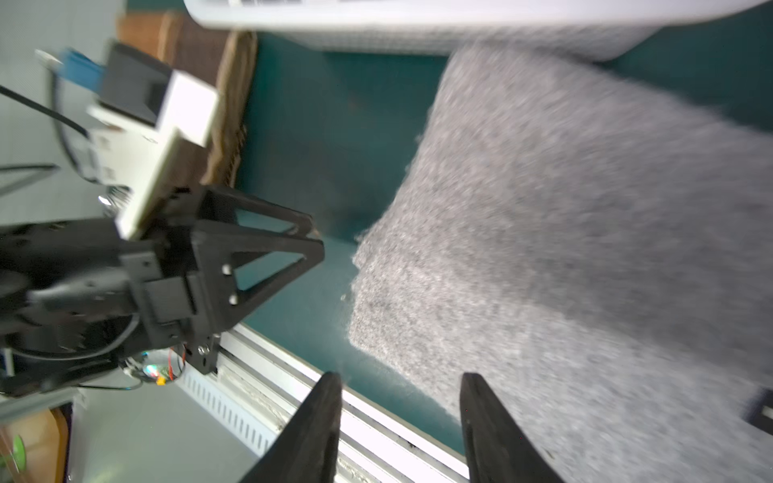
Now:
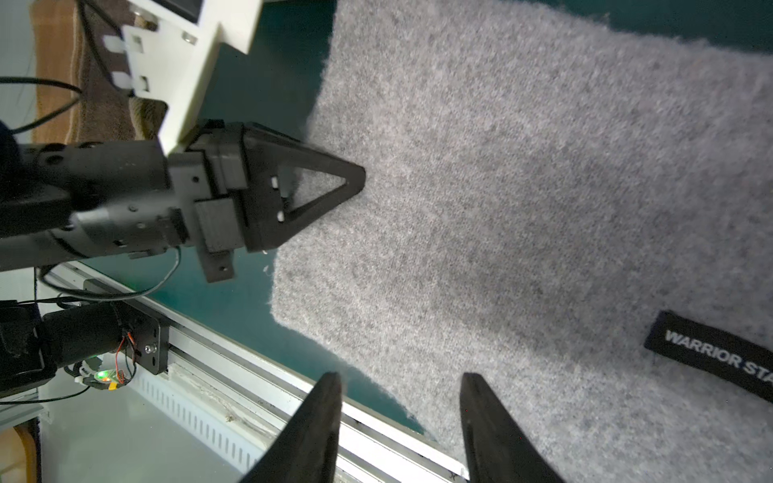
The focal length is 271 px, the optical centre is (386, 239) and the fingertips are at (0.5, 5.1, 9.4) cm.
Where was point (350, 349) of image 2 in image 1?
[429, 383]
